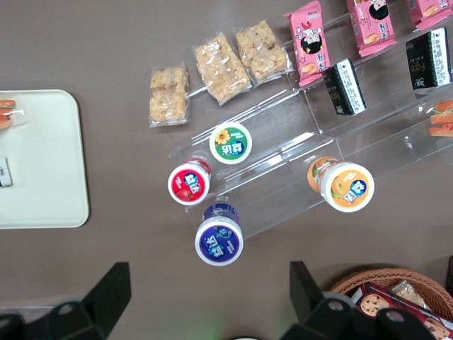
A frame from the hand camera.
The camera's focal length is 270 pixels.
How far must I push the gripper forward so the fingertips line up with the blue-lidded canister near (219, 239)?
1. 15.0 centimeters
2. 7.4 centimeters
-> 1
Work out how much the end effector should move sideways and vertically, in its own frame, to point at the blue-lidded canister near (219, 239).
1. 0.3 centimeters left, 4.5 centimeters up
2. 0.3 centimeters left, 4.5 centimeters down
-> 2
